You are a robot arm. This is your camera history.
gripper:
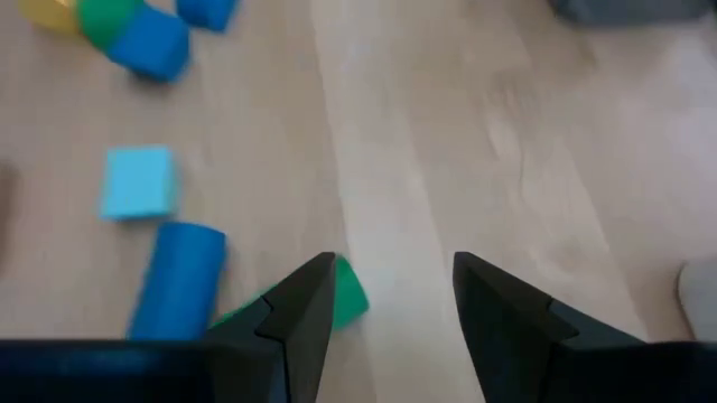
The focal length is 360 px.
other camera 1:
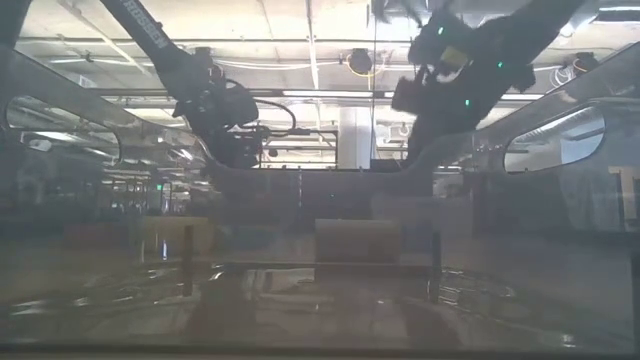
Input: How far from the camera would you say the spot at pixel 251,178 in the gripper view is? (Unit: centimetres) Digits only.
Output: 19.7
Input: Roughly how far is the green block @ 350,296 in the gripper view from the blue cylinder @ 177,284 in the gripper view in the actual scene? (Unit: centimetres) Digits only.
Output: 7.1
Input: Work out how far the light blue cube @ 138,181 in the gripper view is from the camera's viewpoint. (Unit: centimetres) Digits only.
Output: 17.4
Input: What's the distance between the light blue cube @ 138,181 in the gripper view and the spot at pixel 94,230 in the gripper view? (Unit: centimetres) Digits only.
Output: 3.7
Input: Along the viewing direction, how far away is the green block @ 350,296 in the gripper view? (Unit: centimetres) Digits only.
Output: 15.2
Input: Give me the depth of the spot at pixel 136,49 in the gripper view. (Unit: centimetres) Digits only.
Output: 19.8
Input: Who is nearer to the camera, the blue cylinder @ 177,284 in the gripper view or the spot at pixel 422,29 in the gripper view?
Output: blue cylinder @ 177,284 in the gripper view
